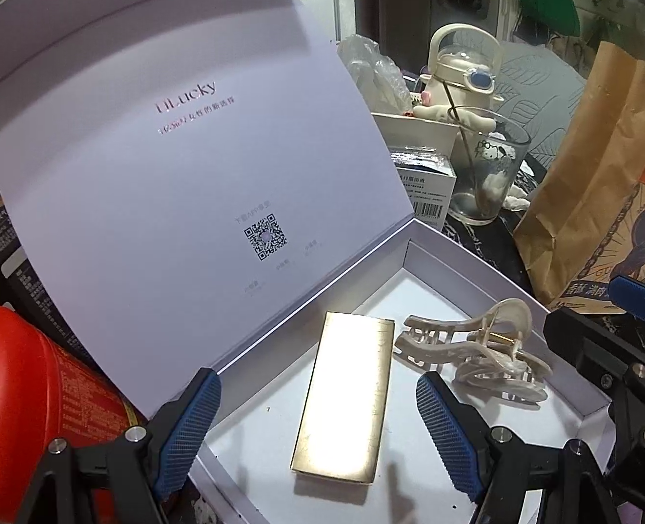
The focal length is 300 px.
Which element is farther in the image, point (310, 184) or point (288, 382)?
point (288, 382)

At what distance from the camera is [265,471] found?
15.3 cm

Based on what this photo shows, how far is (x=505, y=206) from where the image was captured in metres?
0.311

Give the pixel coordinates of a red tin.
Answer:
(0, 401)

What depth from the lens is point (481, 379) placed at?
17.2cm

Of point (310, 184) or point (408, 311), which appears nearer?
point (310, 184)

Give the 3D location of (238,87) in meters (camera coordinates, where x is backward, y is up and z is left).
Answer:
(-0.142, 0.098, 0.045)

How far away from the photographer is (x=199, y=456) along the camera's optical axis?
0.136 meters

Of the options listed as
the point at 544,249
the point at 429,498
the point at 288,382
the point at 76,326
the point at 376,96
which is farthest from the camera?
the point at 376,96

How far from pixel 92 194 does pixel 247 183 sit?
8.0cm

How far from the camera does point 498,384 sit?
0.165 metres

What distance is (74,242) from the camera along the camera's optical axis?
104 millimetres

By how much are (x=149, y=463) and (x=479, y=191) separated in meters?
0.319

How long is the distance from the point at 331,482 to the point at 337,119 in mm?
228

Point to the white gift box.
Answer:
(473, 276)

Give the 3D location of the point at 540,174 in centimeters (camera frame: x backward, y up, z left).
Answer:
(-38.1, 15.2, -35.4)

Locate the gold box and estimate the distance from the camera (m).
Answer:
(344,396), 0.151 m

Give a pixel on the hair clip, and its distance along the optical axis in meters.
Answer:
(478,352), 0.154 meters

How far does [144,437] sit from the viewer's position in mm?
62

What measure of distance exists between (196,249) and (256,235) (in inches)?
1.27

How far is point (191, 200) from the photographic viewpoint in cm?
13.4
